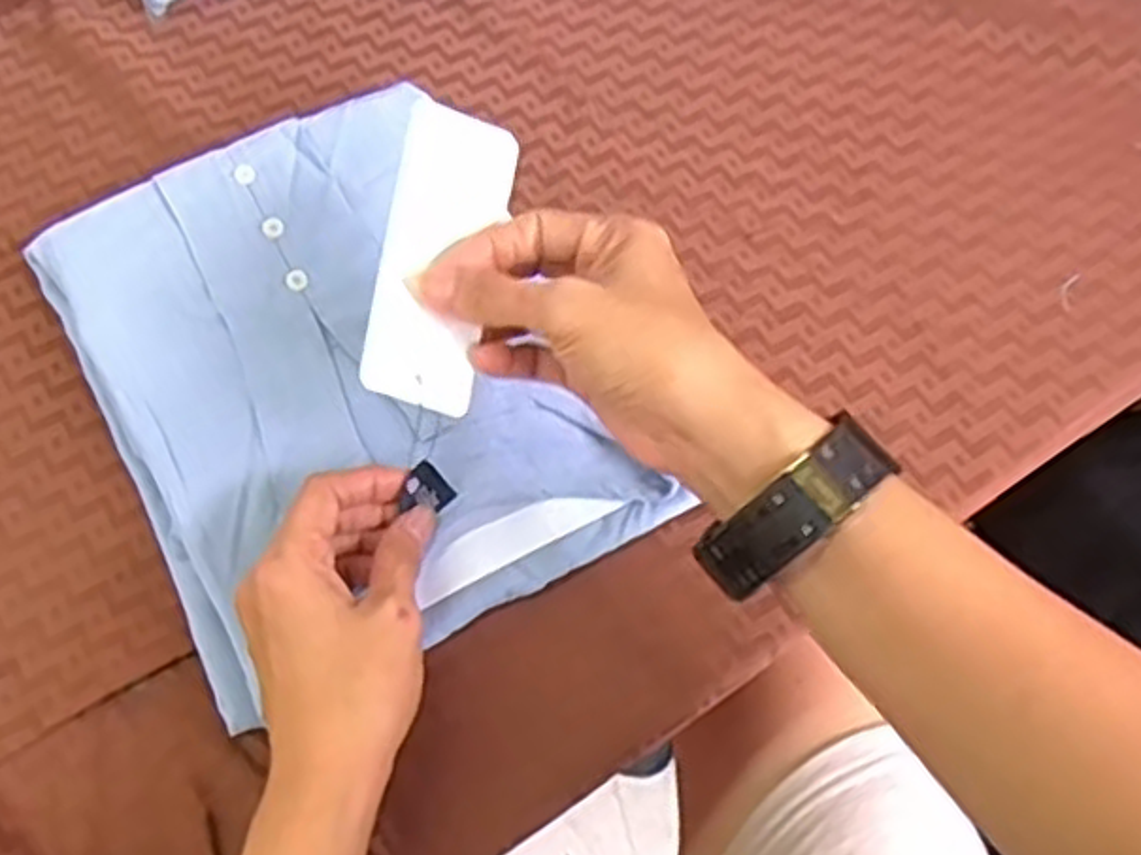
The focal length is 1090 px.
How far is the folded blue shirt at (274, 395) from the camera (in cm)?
50.9
